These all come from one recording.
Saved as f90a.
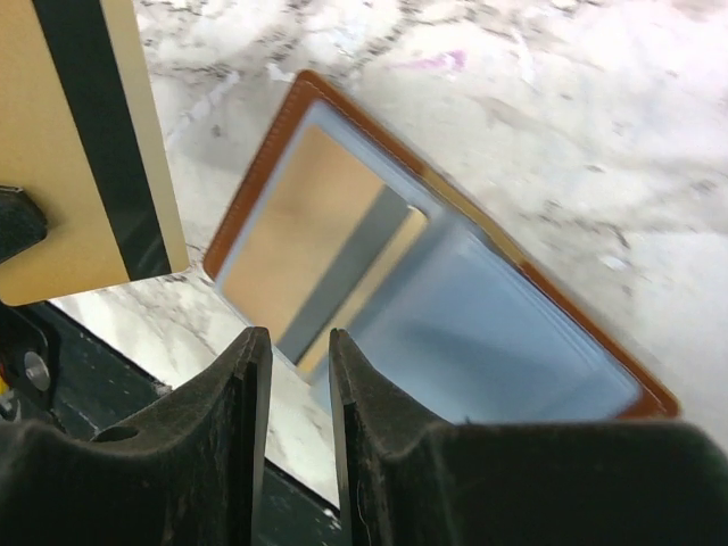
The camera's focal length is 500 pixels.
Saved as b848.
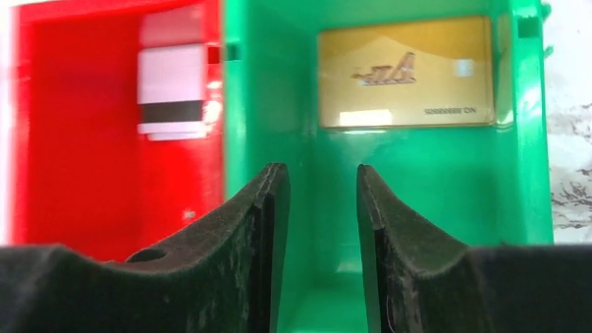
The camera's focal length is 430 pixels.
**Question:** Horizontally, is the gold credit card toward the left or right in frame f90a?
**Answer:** left

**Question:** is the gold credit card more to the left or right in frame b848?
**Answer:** right

